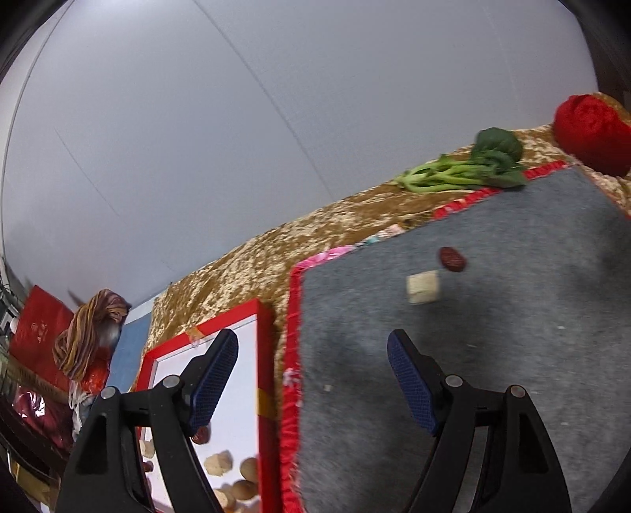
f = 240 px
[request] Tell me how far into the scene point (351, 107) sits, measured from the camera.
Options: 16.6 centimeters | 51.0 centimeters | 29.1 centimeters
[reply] 29.1 centimeters
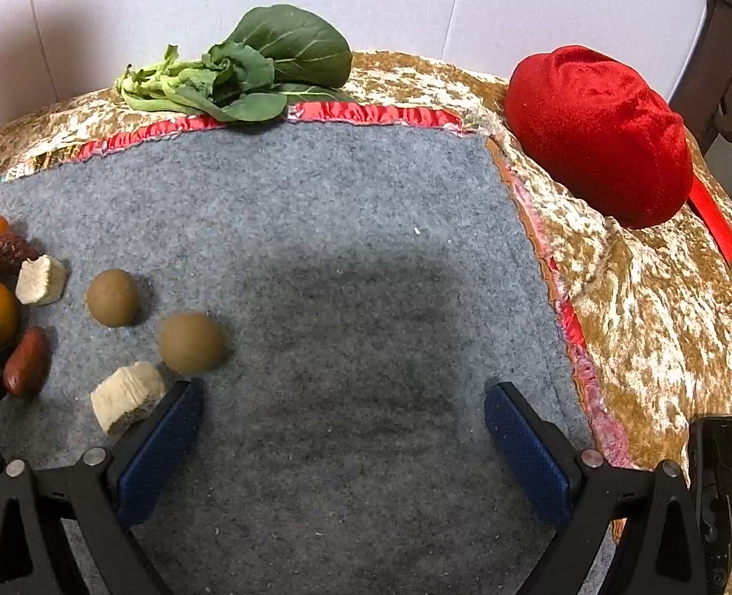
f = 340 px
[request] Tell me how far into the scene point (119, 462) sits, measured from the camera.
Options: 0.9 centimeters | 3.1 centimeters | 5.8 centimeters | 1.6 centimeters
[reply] 5.8 centimeters
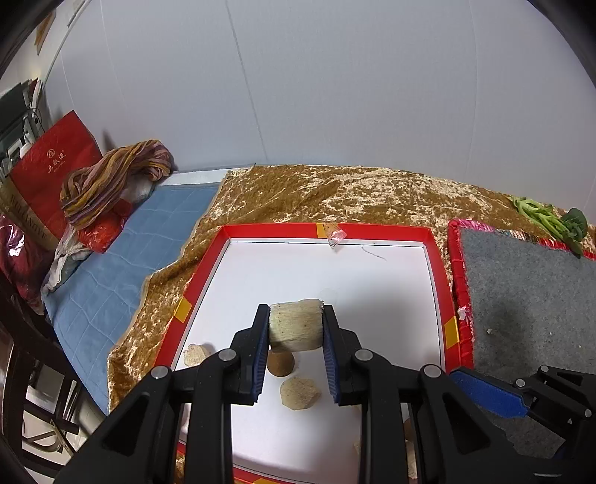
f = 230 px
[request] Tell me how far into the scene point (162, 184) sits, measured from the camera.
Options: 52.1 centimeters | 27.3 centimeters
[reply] 52.1 centimeters
